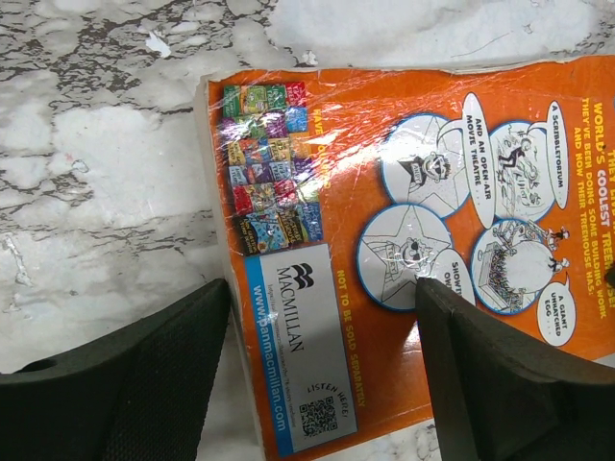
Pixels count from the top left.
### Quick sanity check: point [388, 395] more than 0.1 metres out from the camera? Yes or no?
Yes.

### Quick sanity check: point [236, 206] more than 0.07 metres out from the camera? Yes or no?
Yes.

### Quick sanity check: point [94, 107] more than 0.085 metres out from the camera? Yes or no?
Yes.

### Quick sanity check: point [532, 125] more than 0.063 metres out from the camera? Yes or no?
Yes.

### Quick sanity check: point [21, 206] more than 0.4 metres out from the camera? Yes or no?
No.

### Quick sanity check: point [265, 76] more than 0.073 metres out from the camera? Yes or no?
Yes.

